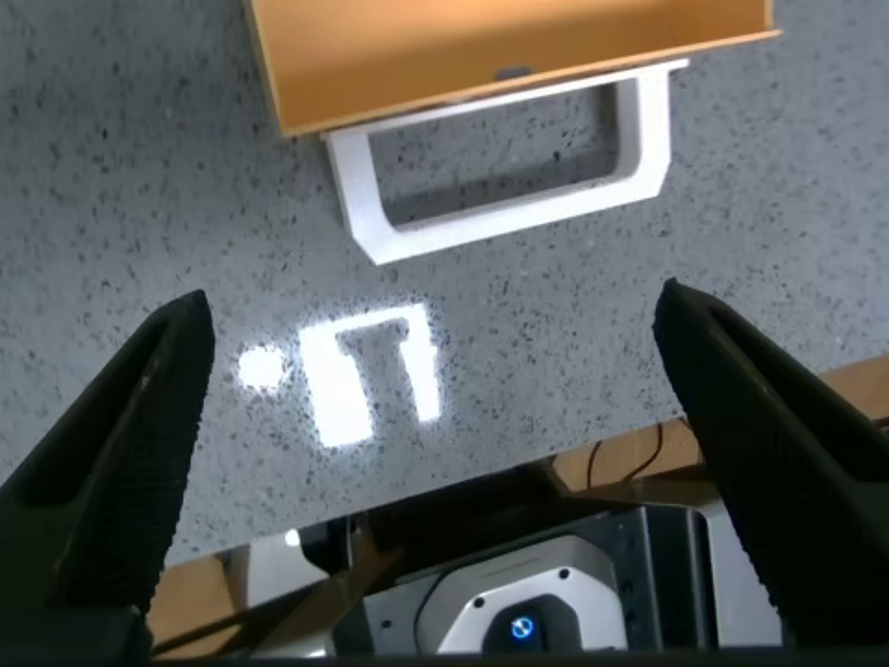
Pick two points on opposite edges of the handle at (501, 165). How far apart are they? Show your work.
Actual span ≈ 14.6 cm
Endpoints: (341, 201), (669, 128)
Span in the image = √((669 - 341)² + (201 - 128)²) = 336 px
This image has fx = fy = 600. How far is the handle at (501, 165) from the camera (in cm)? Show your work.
Depth = focal length × actual span / span in the image = 600 × 14.6 / 336 = 26.1 cm
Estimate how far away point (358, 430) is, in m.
0.298
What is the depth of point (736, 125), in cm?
30.3
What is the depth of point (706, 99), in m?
0.296
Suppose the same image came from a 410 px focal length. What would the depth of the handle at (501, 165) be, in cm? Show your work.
Depth = focal length × actual span / span in the image = 410 × 14.6 / 336 = 17.8 cm
